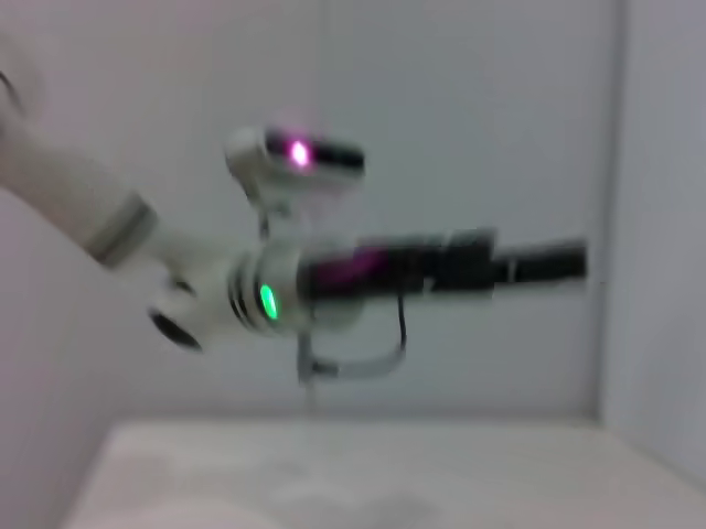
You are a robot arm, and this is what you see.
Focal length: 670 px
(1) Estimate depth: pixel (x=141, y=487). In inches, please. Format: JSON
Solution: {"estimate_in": 24.5}
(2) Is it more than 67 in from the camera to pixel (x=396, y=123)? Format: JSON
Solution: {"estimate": false}
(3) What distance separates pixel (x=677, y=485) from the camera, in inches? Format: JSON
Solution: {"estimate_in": 28.4}
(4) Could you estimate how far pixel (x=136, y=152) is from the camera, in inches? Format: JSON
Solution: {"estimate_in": 28.8}
